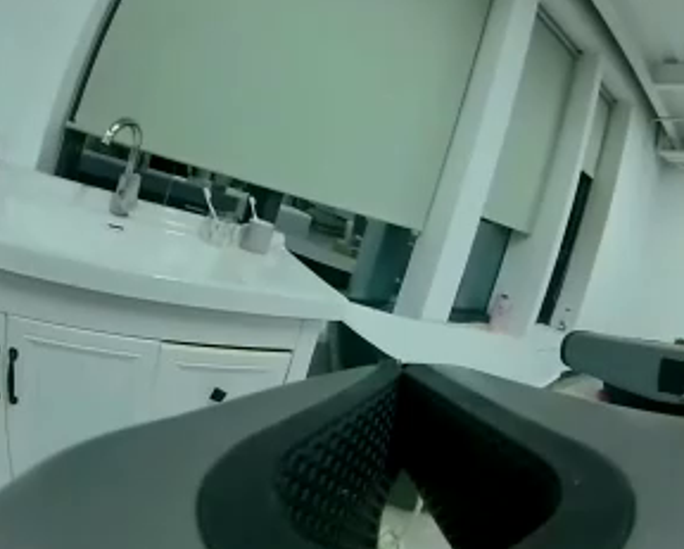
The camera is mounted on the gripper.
Point x=279, y=155 is at a depth of 133 cm.
From where the picture was taken, point x=566, y=136 is about 213 cm away.
The image puts point x=260, y=1 at a depth of 106 cm.
Measured from the camera, point x=644, y=105 sits behind point x=181, y=428 by 239 cm.
